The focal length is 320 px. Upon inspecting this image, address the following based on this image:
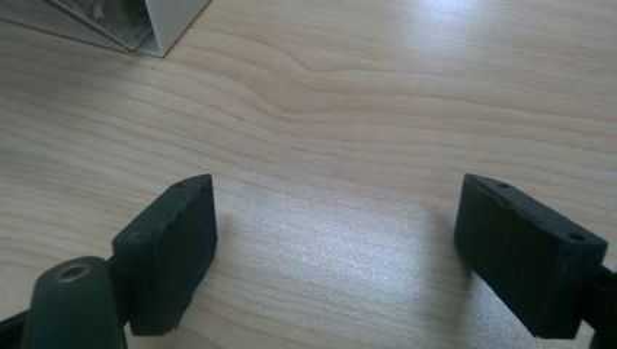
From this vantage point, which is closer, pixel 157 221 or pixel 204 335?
pixel 157 221

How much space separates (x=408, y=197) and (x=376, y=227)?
17 millimetres

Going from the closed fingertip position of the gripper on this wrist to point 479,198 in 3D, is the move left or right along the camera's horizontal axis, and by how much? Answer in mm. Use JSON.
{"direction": "right", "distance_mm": 35}

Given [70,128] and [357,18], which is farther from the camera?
[357,18]

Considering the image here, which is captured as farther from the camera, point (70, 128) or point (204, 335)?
point (70, 128)

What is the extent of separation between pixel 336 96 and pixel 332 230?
0.058 metres

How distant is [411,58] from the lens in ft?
0.474

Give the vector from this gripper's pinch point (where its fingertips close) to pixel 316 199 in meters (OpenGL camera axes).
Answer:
(-0.006, -0.003, 0.000)

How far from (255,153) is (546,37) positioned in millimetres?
149

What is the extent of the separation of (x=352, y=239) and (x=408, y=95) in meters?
0.068

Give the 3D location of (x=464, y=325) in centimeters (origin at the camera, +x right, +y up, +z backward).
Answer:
(4.7, -4.6, -9.5)

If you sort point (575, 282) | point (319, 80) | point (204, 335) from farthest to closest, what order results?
point (319, 80) > point (204, 335) > point (575, 282)

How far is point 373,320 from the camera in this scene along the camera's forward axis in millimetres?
95

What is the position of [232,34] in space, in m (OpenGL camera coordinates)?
(-0.037, 0.068, -0.153)

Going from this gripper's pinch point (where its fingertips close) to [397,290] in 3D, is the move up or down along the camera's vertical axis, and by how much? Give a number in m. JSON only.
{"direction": "down", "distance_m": 0.030}

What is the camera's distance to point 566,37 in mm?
151

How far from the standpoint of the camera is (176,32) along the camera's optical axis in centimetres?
14.7

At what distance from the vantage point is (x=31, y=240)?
106 mm

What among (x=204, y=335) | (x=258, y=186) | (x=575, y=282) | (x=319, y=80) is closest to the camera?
(x=575, y=282)

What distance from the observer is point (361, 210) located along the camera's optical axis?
0.365 ft

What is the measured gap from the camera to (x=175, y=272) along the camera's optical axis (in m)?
0.068

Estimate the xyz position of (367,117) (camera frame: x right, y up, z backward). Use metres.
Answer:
(0.024, 0.023, -0.129)

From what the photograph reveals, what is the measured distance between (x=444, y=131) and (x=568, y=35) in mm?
90

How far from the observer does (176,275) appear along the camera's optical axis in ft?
0.225

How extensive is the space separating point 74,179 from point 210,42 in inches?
3.27

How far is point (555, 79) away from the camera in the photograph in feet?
0.455

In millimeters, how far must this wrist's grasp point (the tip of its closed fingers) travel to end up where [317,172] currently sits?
10
